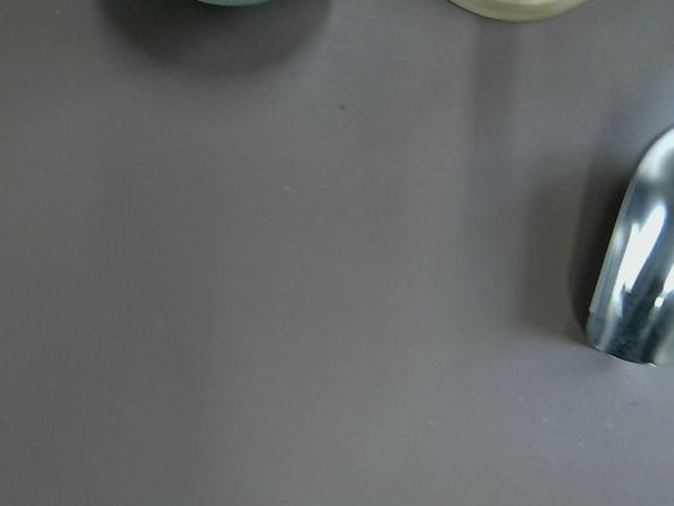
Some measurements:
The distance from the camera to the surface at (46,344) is 31.2 cm.
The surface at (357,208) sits 34.4 cm from the camera.
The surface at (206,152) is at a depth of 33.4 cm.
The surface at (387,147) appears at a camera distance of 35.0 cm.
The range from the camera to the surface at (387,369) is 33.8 cm.
